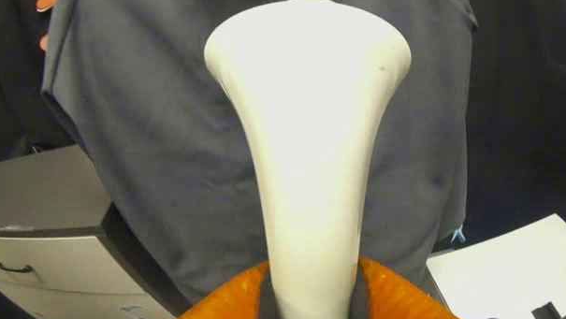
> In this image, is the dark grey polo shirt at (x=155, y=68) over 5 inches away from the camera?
Yes
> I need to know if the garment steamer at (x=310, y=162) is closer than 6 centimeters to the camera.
No
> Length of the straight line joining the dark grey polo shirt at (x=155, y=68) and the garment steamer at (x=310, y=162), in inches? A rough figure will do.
9 inches
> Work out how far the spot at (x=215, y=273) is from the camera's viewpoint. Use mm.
382 millimeters
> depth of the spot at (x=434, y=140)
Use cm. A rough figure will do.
29 centimeters
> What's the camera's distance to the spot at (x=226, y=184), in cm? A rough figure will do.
33 centimeters
